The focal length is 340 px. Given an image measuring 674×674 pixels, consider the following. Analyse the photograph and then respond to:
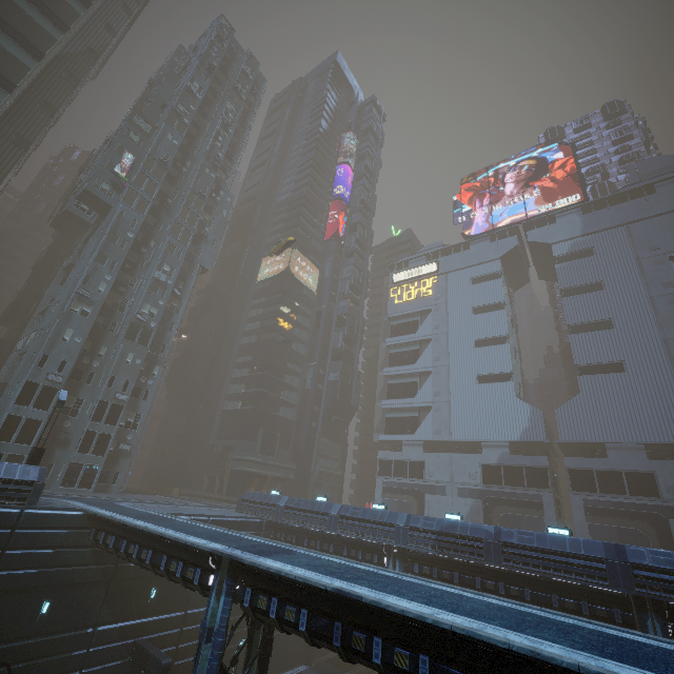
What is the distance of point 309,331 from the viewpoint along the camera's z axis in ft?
213

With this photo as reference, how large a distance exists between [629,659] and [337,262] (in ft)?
226

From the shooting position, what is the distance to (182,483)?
49688mm

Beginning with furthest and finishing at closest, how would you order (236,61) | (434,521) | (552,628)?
(236,61) > (434,521) > (552,628)

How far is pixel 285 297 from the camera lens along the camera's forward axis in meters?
60.9

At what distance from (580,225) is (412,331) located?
99.4ft

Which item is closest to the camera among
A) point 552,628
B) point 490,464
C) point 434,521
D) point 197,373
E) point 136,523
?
point 552,628

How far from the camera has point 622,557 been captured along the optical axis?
17438mm

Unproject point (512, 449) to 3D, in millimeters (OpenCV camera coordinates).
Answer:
(24276, 15528, 46656)

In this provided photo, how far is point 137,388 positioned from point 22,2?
43.8m

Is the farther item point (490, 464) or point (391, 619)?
point (490, 464)

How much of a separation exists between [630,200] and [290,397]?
59589 millimetres

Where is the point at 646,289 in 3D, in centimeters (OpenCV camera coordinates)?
(3975, -616, 4334)

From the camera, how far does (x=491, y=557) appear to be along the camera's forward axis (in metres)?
20.3

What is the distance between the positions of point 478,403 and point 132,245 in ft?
167

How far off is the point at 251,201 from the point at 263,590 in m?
79.7

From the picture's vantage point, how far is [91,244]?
3747 cm

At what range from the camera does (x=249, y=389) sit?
5569 cm

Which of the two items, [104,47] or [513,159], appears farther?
[513,159]

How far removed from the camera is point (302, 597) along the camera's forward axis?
10914 millimetres

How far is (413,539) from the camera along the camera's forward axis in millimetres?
23219

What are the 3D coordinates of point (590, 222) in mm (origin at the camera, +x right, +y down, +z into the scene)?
(38353, -17303, 51031)

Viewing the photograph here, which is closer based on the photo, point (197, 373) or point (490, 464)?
point (490, 464)
